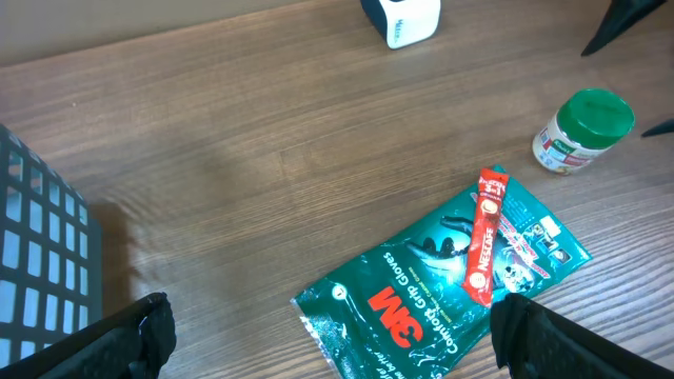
Operator: If you rotated this photo by 180 degrees, would the green lid be the higher of the two, compared with the green pouch?
(a) yes (b) no
Robot: (b) no
Operator: Relative to the green lid, is a rightward gripper move in the camera view a move away from or toward it?
(a) toward (b) away from
Robot: (a) toward
Operator: If the green lid were moved slightly leftward in the frame, would it get farther from the green pouch in the image?
(a) no (b) yes
Robot: (a) no
